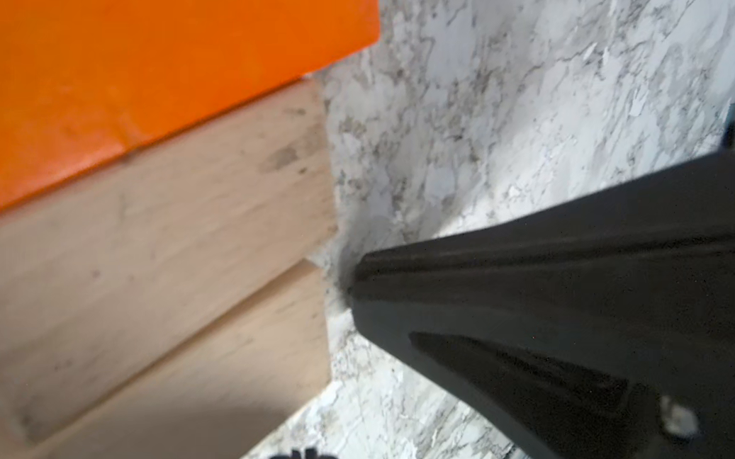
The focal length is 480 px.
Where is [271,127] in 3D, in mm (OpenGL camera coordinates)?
(-15, 15, -72)

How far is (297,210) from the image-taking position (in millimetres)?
82

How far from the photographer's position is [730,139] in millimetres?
111

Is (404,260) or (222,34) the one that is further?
(404,260)

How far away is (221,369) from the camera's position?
0.077 metres

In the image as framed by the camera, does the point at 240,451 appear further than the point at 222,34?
Yes

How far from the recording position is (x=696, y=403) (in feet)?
0.252

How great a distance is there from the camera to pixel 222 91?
64 mm

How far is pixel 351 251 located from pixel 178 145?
0.067 m

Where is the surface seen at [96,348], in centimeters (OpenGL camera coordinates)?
(-3.7, -1.5, -6.0)

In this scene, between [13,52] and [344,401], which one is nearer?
[13,52]

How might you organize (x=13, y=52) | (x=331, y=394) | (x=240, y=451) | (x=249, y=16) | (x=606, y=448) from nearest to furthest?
(x=13, y=52) < (x=249, y=16) < (x=240, y=451) < (x=606, y=448) < (x=331, y=394)

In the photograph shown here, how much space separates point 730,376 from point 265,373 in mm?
67

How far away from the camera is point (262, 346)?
82 mm

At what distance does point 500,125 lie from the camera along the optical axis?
0.540 ft

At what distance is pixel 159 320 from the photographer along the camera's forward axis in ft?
0.219

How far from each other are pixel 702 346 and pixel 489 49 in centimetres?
9.8

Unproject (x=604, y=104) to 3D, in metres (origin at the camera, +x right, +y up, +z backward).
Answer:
(0.105, 0.054, -0.237)

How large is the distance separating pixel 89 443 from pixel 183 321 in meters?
0.020

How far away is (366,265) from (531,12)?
9.8 cm

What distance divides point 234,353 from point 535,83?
5.59 inches

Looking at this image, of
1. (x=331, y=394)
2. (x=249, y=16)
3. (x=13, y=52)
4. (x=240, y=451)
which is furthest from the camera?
(x=331, y=394)

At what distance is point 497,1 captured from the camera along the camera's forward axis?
0.141 metres
